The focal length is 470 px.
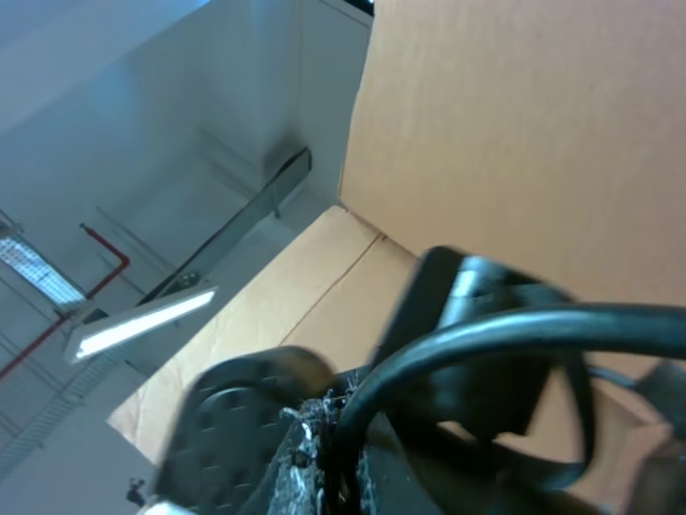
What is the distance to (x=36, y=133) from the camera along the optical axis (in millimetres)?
2757

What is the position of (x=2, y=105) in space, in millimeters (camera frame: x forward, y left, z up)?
(2200, 1608, 719)

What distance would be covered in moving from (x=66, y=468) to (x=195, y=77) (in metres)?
2.99

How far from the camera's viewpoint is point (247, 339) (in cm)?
100.0

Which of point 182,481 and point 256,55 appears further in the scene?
point 256,55

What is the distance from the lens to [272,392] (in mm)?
177

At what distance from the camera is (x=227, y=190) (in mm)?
4400

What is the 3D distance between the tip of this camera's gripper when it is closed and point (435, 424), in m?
0.09

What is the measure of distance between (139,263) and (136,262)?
27mm

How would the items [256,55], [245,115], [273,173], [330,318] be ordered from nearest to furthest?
[330,318] < [256,55] < [245,115] < [273,173]

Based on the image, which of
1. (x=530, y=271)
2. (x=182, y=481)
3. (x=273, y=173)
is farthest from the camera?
(x=273, y=173)

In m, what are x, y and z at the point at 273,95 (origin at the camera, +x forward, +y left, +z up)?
(3.821, 0.570, 1.339)

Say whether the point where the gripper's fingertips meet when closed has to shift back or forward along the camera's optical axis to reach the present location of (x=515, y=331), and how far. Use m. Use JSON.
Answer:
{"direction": "back", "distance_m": 0.033}

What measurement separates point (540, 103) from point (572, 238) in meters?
0.22

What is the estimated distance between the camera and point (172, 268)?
13.241ft

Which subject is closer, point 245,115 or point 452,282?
point 452,282

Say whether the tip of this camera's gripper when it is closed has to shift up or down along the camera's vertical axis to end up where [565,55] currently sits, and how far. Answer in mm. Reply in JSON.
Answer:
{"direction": "up", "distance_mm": 255}

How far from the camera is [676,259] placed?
0.57 meters

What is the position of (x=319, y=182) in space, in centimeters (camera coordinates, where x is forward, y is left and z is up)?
(481.5, 24.1, 77.9)

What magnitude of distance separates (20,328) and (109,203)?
1.19 meters

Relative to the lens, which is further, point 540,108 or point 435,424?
point 540,108

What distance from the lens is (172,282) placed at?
404.3 centimetres

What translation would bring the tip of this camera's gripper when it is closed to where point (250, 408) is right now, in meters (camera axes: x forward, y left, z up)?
(0.080, 0.037, -0.023)

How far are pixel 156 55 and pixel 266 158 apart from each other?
145.1 cm

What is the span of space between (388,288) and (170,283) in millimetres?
3379

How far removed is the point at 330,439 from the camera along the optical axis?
2.98 inches

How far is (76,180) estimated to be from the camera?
3216 mm
